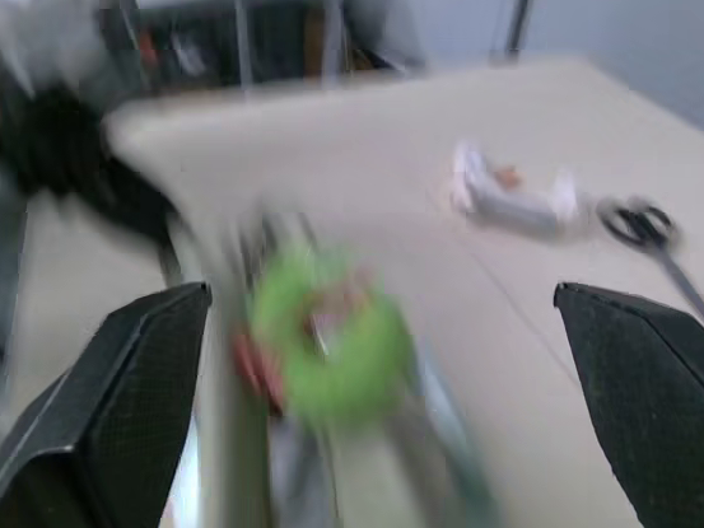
In camera coordinates, the spot at pixel x=85, y=442 has a depth of 6 centimeters.
In camera coordinates, the spot at pixel x=439, y=227 has a depth of 47 centimeters.
In camera coordinates, the spot at pixel x=663, y=266 has a depth of 44 centimeters.
In camera coordinates, the spot at pixel x=623, y=222 has a depth of 48 centimeters.
